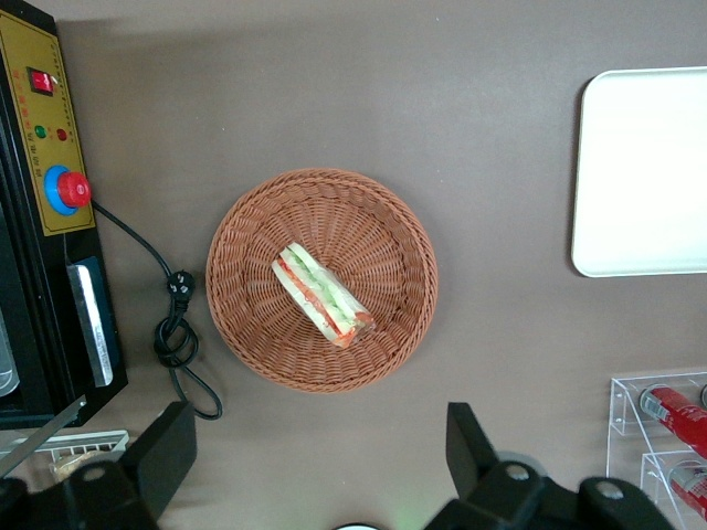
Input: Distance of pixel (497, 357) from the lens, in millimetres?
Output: About 624 mm
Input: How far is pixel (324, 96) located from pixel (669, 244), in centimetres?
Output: About 51.0 cm
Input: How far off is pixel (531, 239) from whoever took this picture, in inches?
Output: About 23.1 in
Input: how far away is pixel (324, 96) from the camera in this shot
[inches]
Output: About 21.5 in
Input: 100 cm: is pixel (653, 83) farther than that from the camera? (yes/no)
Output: No
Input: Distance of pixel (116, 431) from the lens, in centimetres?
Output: About 64.6 cm
